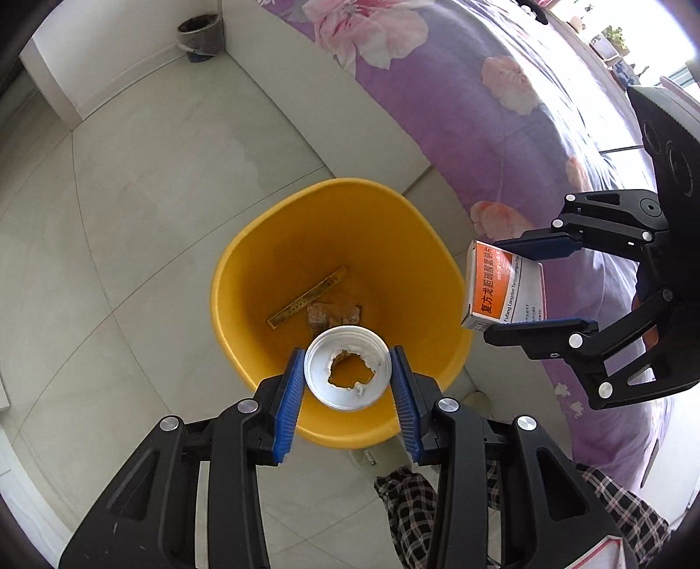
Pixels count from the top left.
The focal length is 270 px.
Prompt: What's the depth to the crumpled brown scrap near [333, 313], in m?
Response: Around 0.435 metres.

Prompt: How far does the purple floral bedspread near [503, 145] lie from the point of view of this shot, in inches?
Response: 8.1 inches.

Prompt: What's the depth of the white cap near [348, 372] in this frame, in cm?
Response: Maybe 37.8 centimetres.

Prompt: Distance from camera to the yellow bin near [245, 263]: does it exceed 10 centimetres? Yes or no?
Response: Yes.

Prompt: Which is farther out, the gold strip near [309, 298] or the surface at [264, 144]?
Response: Farther: the surface at [264, 144]

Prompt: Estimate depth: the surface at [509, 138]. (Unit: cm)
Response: It's about 20.1 centimetres away.

